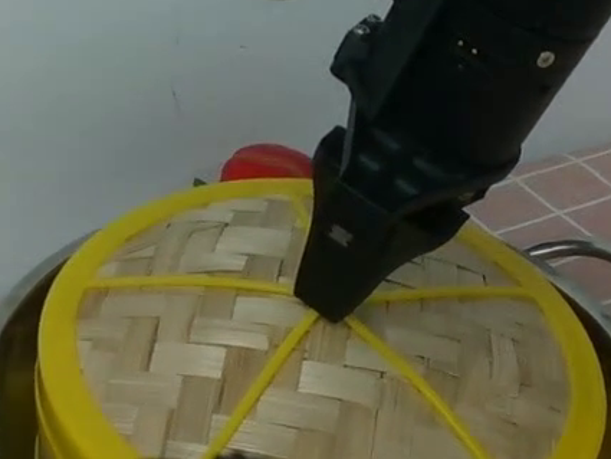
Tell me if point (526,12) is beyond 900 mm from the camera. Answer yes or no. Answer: no
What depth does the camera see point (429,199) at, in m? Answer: 0.428 m
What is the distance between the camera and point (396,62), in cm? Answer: 40.8 cm
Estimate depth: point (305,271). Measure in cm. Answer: 48.1 cm
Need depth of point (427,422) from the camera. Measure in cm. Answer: 46.6 cm
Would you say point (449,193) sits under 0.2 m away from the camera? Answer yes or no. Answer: no
